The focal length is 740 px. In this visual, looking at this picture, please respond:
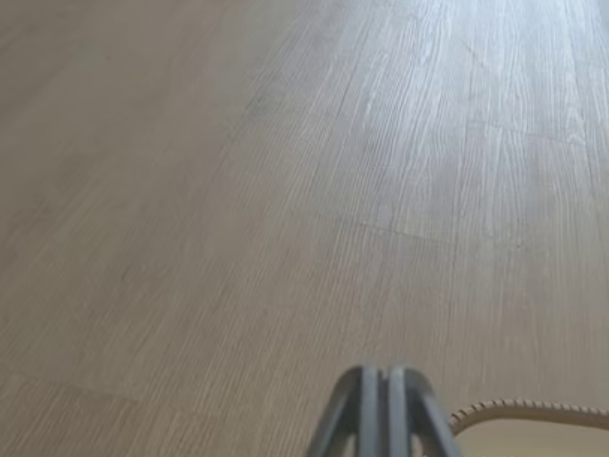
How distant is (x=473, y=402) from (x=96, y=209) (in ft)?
1.539

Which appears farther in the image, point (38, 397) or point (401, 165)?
point (401, 165)

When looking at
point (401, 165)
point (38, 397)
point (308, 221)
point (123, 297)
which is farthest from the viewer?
point (401, 165)

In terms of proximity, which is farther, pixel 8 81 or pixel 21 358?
pixel 8 81

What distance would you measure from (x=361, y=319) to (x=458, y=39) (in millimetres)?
768

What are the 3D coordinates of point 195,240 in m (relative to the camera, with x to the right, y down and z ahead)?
(-0.119, 0.015, 0.827)

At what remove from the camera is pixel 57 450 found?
0.605m

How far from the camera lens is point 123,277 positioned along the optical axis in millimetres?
772

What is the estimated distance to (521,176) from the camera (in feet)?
3.275

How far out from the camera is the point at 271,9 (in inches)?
52.51

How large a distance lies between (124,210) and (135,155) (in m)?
0.110

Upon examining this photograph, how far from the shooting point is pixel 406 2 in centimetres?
144.6

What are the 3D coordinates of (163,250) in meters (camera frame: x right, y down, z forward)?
(-0.149, 0.026, 0.807)

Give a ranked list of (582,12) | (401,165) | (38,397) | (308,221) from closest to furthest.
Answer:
(38,397), (308,221), (401,165), (582,12)

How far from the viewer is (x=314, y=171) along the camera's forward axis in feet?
3.131

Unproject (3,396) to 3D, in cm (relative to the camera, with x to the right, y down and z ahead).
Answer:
(-25.5, 14.4, 64.7)

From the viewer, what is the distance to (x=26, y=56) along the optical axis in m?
1.118

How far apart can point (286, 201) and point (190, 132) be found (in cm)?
18.7

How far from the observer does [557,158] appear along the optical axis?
104.1cm

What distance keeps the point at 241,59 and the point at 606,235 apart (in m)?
0.614

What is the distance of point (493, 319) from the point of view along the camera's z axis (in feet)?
2.501

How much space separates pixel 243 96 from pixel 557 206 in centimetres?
46.9

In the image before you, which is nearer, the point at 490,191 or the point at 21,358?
the point at 21,358
